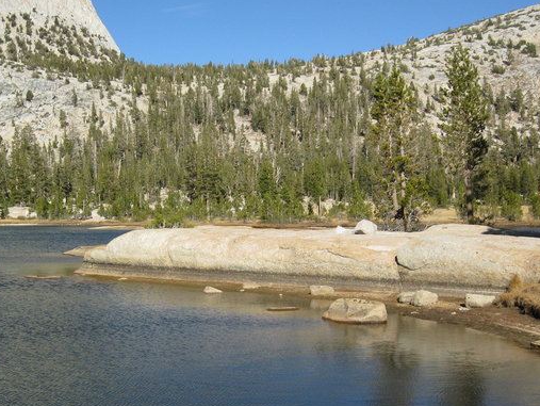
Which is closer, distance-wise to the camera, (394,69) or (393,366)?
(393,366)

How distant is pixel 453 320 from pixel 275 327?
801 cm

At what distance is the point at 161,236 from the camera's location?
4441 cm

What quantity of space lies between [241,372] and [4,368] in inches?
322

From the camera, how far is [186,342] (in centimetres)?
2476

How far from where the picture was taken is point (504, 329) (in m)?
25.9

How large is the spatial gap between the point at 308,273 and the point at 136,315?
37.9 ft

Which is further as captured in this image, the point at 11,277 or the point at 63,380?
the point at 11,277

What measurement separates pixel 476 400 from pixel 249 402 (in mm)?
6202

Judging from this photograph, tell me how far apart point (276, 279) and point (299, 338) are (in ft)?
45.6

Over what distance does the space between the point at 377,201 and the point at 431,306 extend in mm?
30156

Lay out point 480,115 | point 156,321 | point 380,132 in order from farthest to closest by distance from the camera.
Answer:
1. point 480,115
2. point 380,132
3. point 156,321

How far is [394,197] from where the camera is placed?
54300mm

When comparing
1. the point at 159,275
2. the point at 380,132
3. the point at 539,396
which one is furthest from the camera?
the point at 380,132

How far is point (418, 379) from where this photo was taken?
63.5 feet

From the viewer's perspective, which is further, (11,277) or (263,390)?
(11,277)

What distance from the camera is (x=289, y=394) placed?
17.6m

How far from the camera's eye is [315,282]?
124 feet

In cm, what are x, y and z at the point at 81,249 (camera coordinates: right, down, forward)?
(-1860, 462, 6127)

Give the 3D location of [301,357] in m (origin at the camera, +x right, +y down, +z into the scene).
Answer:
(1.12, 5.44, 22.04)

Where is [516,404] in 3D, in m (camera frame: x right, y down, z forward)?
(6.50, 5.34, 16.76)

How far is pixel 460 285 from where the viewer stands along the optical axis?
108 ft

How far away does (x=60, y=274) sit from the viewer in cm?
4701
